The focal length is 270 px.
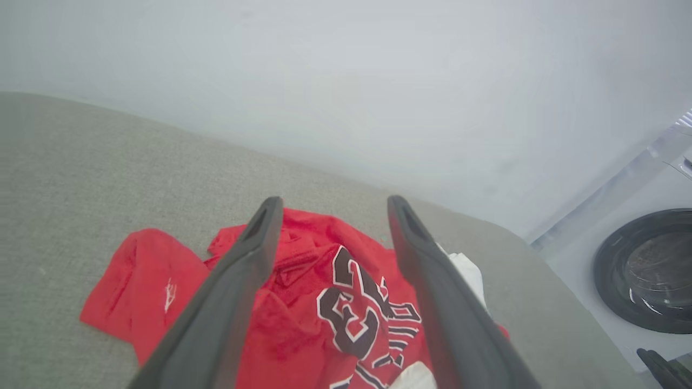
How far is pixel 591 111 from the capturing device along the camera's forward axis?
76.1cm

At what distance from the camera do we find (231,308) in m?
0.06

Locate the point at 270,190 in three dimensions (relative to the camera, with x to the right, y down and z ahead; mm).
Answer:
(-98, 7, 362)

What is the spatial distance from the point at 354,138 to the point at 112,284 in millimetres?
543

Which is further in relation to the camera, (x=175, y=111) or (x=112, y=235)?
(x=175, y=111)

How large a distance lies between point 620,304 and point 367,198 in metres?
1.19

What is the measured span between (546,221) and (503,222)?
237mm

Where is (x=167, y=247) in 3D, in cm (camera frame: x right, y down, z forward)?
(-13.7, 4.9, 20.7)

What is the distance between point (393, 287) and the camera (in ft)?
1.01

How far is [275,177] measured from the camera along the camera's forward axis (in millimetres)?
397

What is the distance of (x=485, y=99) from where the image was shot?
663mm

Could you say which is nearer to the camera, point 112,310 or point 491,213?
point 112,310

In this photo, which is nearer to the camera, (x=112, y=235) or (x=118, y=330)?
(x=118, y=330)

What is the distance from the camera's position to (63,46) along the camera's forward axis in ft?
1.44

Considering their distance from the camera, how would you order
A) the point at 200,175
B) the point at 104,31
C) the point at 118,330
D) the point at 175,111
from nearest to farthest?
the point at 118,330
the point at 200,175
the point at 104,31
the point at 175,111

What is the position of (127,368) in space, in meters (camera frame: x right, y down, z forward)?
(-0.136, 0.116, 0.161)

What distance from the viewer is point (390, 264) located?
33.1cm

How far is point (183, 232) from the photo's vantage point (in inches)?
9.90

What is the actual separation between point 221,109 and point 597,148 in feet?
3.81

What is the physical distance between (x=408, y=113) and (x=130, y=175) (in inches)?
21.90

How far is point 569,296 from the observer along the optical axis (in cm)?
51.2

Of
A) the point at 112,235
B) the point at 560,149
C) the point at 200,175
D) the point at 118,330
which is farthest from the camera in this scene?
the point at 560,149

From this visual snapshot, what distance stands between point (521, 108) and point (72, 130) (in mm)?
906
